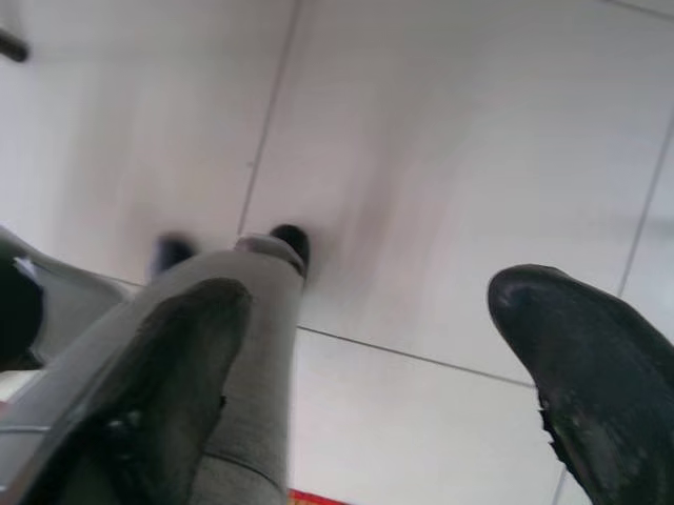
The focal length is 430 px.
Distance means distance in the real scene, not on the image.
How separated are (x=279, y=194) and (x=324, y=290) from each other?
155mm

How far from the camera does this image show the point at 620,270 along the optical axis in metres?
0.618

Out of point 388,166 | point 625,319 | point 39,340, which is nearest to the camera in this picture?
point 625,319

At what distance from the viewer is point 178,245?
0.639m

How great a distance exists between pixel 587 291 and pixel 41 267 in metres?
0.392

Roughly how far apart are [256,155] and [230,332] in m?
0.563

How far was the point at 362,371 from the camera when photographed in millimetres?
648

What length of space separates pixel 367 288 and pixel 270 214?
178mm

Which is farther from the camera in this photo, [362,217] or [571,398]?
[362,217]

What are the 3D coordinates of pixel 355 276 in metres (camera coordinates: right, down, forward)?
(0.031, 0.043, 0.623)

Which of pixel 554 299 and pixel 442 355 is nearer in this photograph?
pixel 554 299

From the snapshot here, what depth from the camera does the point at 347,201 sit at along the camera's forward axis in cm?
62.3

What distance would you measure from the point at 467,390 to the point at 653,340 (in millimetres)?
624

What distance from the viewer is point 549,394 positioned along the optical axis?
82 millimetres

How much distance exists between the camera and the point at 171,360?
6.9 cm

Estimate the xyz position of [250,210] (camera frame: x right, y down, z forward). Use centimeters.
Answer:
(-12.2, -5.1, 62.8)

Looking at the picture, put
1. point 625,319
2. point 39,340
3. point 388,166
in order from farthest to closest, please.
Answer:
point 388,166 → point 39,340 → point 625,319

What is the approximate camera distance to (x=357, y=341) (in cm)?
64.1

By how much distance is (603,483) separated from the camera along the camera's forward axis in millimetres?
68

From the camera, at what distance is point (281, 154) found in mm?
626

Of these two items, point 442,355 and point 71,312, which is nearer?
point 71,312

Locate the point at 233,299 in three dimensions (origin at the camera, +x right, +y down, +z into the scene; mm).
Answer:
(-23, 12, 98)

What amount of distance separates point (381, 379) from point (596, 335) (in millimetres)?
607
